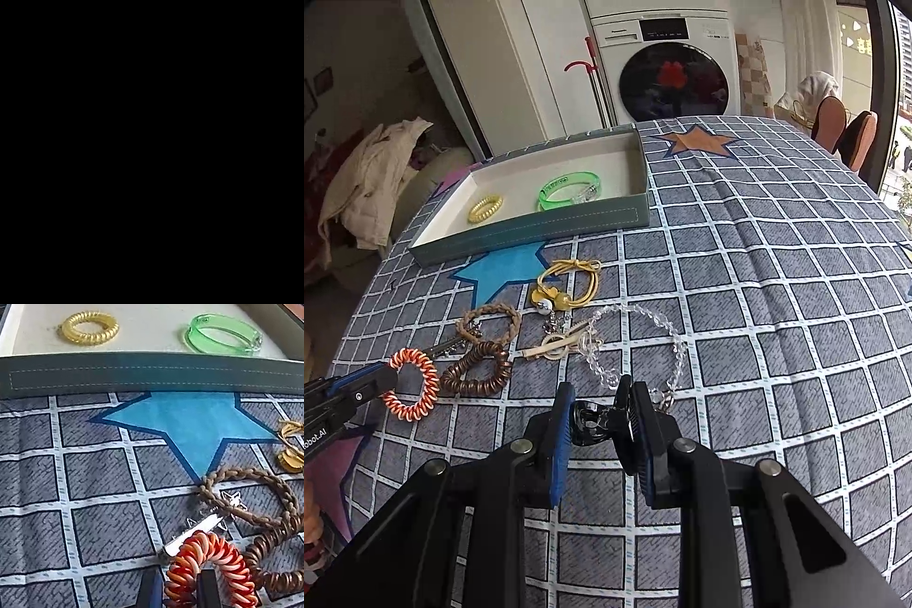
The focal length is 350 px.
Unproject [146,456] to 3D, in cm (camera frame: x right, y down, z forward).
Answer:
(-0.4, 0.0, 21.2)

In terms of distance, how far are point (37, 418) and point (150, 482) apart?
8.8cm

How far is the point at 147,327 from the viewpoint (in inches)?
12.87

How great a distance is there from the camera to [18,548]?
160 millimetres

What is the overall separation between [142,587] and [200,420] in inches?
6.15

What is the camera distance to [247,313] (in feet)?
1.32

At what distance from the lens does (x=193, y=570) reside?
0.13 m

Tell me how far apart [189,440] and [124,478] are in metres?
0.05

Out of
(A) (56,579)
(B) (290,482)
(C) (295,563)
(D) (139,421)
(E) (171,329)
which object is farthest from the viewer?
(E) (171,329)

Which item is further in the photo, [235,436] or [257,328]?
[257,328]

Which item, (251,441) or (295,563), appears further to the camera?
(251,441)

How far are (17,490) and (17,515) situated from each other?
0.66 inches

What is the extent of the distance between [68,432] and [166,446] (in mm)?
62

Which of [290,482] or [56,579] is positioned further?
[290,482]

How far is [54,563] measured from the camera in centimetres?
15.7

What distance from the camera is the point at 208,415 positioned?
0.814ft

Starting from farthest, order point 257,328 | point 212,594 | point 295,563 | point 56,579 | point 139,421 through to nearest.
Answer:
1. point 257,328
2. point 139,421
3. point 295,563
4. point 56,579
5. point 212,594

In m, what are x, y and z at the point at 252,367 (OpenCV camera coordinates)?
(0.076, -0.069, 0.255)

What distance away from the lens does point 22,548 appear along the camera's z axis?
16.1cm

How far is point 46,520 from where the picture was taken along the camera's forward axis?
0.565ft

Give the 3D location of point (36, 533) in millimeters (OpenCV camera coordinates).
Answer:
(-59, 38, 166)

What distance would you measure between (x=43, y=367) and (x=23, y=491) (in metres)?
0.09

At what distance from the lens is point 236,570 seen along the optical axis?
0.430 feet
